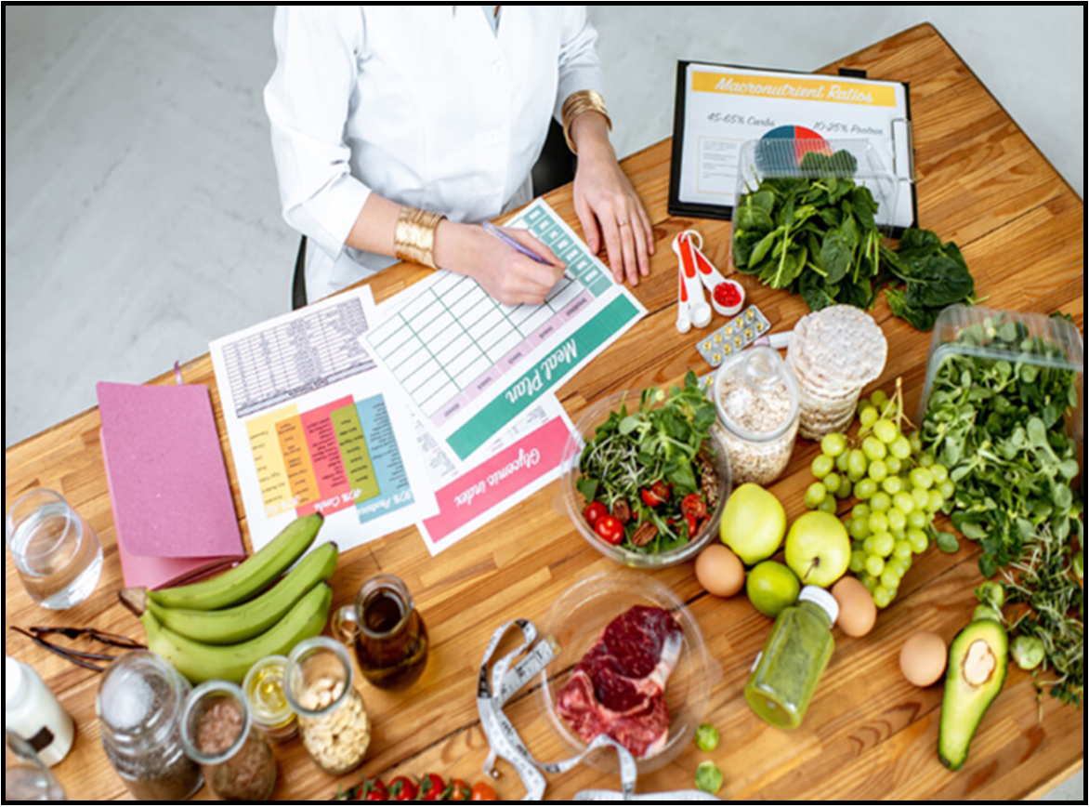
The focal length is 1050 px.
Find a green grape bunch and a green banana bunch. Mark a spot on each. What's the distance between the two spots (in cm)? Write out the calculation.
Green grape bunch: pixel (884, 493), depth ≈ 114.6 cm
Green banana bunch: pixel (251, 611), depth ≈ 112.1 cm
Offset in the image plane ≈ 69.2 cm
Depth offset = 114.6 - 112.1 = 2.5 cm
Total distance = √(offset in the image plane² + depth offset²) = √(69.2² + 2.5²) = 69.2 cm
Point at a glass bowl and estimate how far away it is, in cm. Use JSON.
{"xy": [588, 628], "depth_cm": 114.8}
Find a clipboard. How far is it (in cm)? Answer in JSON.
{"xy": [784, 116], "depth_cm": 144.6}
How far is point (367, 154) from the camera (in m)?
1.462
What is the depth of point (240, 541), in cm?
121.4
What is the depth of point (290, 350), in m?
1.332
